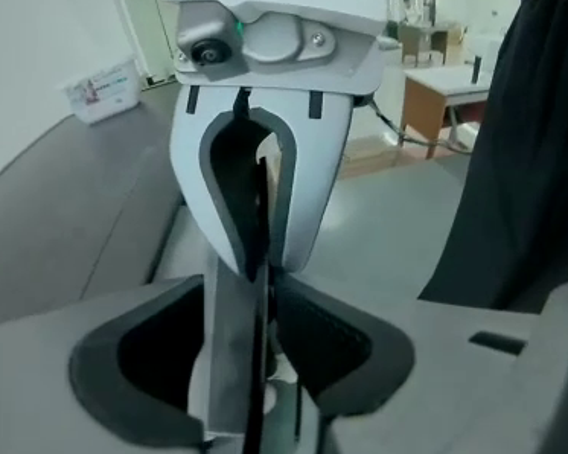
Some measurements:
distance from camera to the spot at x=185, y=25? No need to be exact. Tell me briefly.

Estimated at 74 millimetres.

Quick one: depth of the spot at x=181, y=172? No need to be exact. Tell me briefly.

Approximately 124 millimetres.

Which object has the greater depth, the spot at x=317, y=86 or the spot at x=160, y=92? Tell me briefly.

The more distant is the spot at x=160, y=92.

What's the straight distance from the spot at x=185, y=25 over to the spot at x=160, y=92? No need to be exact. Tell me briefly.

Straight line: 388 millimetres.

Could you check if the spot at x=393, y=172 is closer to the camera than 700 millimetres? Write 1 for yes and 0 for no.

0

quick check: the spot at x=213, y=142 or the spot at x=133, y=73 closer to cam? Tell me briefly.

The spot at x=213, y=142 is closer.

